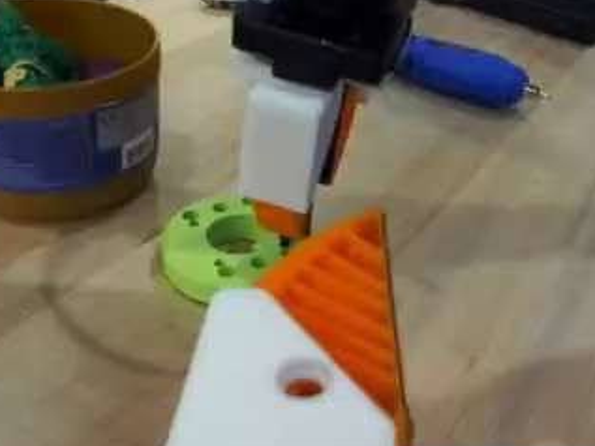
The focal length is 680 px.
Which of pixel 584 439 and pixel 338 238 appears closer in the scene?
pixel 338 238

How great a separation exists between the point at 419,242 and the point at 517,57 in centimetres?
35.5

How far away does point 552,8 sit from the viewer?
2.425 ft

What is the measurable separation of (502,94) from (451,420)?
33.8 cm

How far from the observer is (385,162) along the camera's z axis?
1.724ft

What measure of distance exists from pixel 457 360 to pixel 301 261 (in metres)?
0.228

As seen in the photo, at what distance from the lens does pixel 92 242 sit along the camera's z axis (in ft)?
1.440

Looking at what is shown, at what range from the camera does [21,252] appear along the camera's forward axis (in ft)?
1.408

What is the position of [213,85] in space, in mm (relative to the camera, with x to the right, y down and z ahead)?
(-73, -122, 616)

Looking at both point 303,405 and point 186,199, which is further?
point 186,199

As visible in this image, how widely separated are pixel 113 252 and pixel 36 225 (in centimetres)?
5.7

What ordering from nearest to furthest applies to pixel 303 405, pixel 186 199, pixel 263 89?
pixel 303 405 → pixel 263 89 → pixel 186 199

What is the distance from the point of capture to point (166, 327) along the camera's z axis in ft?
1.261

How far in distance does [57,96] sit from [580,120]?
1.441 feet

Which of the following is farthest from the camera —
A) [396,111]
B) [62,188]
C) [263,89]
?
[396,111]

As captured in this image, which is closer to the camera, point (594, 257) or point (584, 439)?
point (584, 439)

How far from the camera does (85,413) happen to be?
0.339 m

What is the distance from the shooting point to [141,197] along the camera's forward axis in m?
0.478

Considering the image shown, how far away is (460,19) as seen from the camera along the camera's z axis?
30.85 inches

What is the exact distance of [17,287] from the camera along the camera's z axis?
406 mm

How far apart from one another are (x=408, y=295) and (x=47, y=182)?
0.223 metres

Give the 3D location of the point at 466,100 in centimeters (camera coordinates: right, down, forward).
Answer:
(15.5, -11.3, 60.9)

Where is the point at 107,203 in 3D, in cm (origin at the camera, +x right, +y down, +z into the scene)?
(-11.9, -1.3, 45.5)
